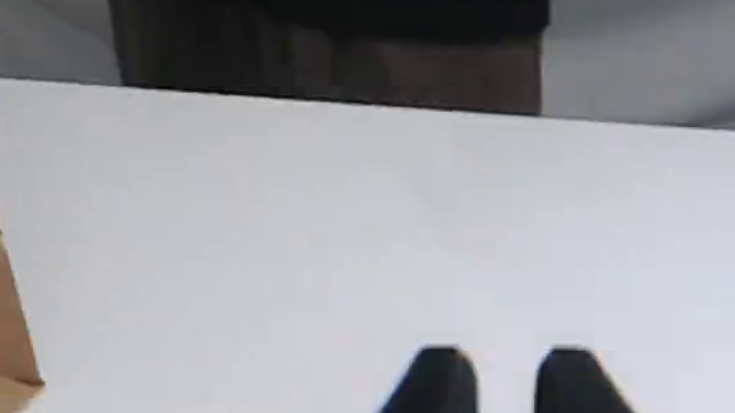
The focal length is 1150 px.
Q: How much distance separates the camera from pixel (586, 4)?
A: 108.6 centimeters
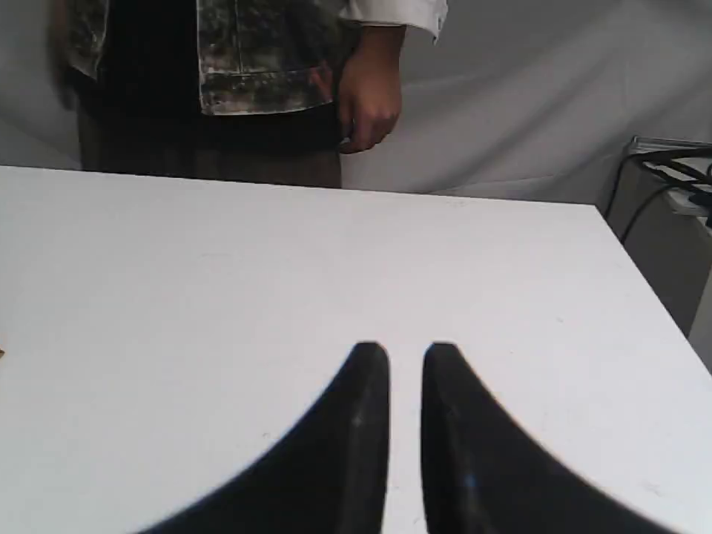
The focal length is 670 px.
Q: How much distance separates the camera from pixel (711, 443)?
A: 39.4 centimeters
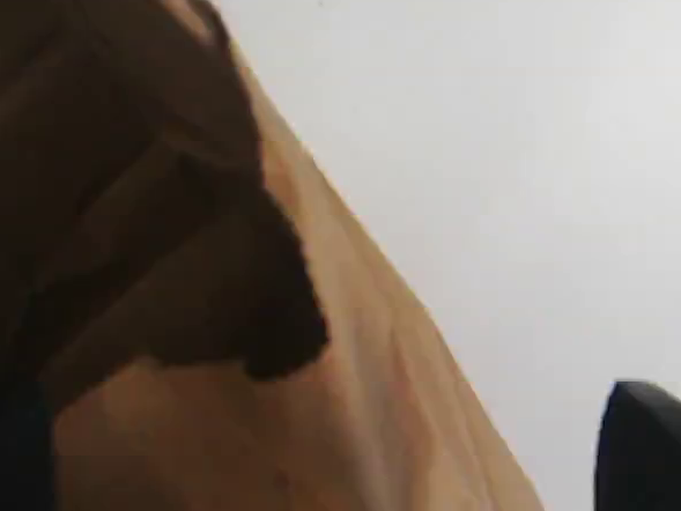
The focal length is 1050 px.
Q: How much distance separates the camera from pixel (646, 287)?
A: 37.8 centimeters
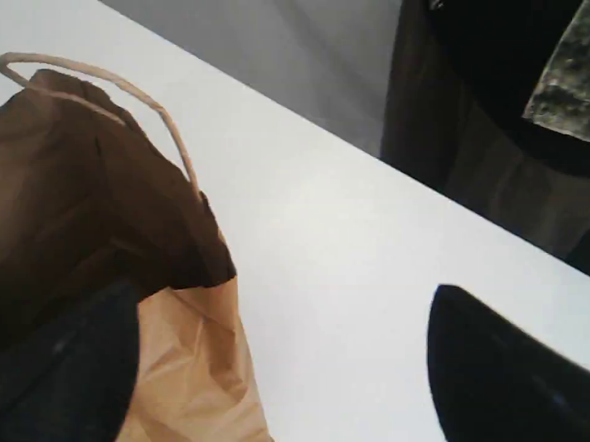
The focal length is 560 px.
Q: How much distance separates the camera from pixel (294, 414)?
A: 49.0 centimeters
